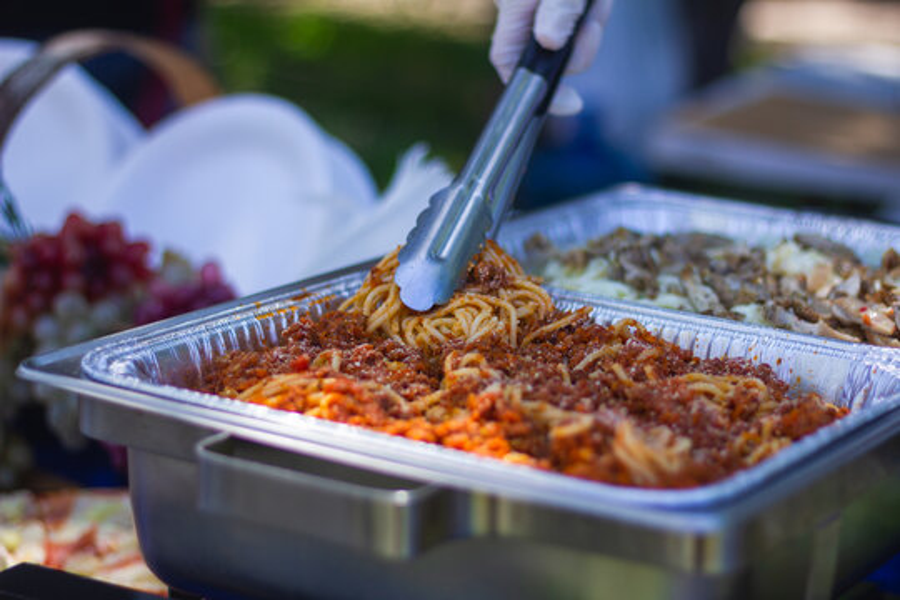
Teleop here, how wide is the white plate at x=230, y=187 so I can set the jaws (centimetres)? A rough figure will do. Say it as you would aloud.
twenty centimetres

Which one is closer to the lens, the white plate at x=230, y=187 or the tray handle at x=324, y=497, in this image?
the tray handle

